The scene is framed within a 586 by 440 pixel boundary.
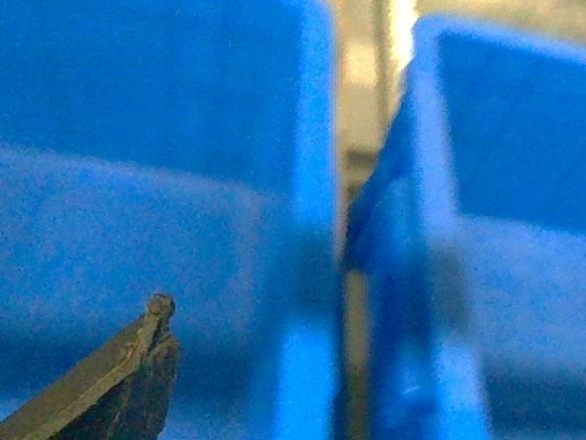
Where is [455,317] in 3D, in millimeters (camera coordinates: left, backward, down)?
(-59, -235, 36)

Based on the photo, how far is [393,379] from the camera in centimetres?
27.2

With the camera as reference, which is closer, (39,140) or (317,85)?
(317,85)

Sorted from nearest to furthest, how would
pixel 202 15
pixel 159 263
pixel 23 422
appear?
1. pixel 23 422
2. pixel 202 15
3. pixel 159 263

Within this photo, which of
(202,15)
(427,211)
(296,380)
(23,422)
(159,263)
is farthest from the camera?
(159,263)

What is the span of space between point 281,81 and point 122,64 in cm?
8.5

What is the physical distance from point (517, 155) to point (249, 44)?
0.616ft

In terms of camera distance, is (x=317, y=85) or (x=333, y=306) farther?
(x=317, y=85)

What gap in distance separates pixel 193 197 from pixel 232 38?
123 millimetres

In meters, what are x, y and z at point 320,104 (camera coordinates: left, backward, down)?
(-0.013, -0.287, -0.051)

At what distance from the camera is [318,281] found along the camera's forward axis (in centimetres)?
23.5

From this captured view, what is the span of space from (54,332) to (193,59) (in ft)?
0.54

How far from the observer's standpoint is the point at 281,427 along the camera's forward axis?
7.93 inches

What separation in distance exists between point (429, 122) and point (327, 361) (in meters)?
0.13

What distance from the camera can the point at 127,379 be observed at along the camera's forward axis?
8.7cm

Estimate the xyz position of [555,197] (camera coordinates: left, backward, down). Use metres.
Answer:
(-0.187, -0.445, -0.015)

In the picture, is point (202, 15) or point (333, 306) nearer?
point (333, 306)

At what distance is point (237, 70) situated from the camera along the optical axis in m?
0.36

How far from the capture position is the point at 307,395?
208 millimetres

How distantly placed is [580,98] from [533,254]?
0.14 m

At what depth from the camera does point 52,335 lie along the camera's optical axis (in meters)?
0.38

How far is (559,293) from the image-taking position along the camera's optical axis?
17.56 inches

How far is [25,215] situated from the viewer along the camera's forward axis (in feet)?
1.34
